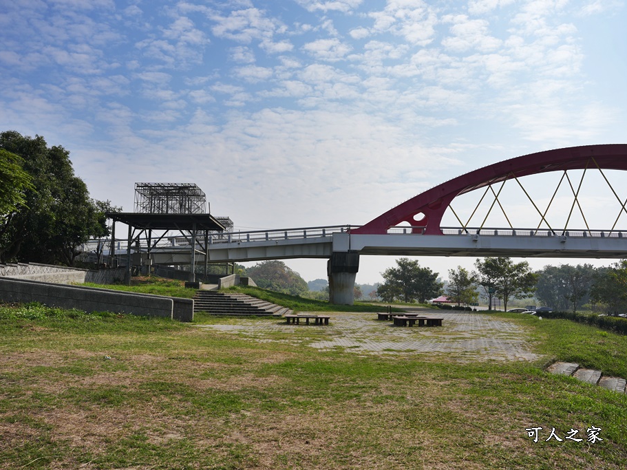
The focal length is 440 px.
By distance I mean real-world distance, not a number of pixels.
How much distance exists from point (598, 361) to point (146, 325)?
13.4 meters

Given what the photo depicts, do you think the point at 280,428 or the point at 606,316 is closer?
the point at 280,428

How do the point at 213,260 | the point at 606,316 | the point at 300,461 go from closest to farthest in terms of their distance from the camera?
1. the point at 300,461
2. the point at 606,316
3. the point at 213,260

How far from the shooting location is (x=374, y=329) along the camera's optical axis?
18575 millimetres

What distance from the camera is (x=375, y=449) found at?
518cm

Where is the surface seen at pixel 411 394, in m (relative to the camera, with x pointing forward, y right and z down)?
(7.40, 1.64, 2.69)

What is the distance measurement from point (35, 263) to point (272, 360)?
21179mm

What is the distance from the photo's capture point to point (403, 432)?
5.68 metres

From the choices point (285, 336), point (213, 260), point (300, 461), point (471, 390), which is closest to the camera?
point (300, 461)

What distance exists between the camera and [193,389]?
7146 millimetres

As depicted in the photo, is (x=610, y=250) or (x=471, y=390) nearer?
(x=471, y=390)

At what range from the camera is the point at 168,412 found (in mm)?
6066

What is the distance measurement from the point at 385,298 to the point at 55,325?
5194 cm

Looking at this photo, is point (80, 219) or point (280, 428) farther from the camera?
point (80, 219)

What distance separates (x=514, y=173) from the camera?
43.3m

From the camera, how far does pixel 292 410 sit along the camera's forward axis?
21.0 ft

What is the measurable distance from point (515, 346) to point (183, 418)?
11677 millimetres

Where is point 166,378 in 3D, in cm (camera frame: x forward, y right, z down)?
(766, -258, 253)

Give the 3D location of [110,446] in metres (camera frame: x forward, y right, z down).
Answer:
(4.92, -2.30, 2.40)

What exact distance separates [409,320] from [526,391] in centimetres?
1304

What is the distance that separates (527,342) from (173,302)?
13.2m

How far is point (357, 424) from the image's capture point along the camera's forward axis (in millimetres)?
5892

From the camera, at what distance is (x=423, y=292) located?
6031cm
